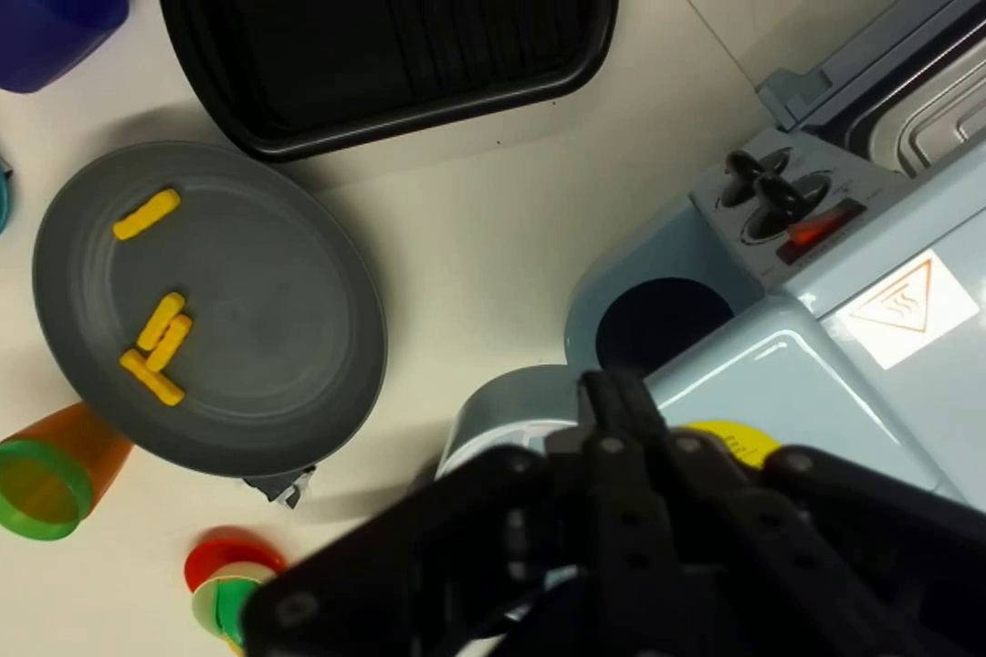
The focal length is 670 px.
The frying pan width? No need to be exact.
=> Approx. 10 inches.
